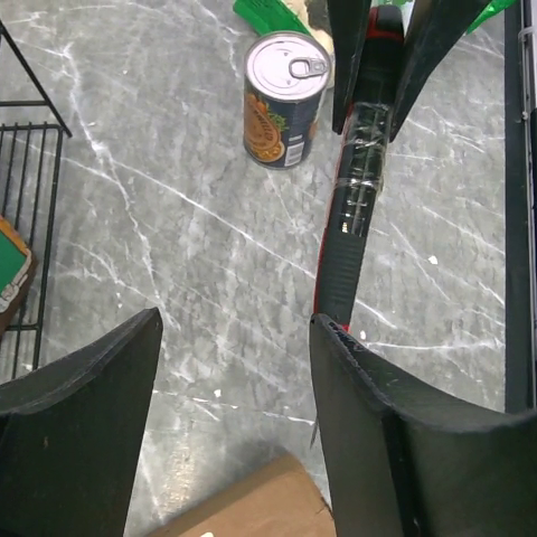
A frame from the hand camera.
- Hey, is the hand aimed at the can at (286, 77) to within about 0.04m? (Y/N)
- N
- fingertips to the box at (276, 502) under 0.4m? (Y/N)
- Y
- Teleop check — nudging the hand 0.6m forward, would it still be short of the can at (286, 77)? (Y/N)
- N
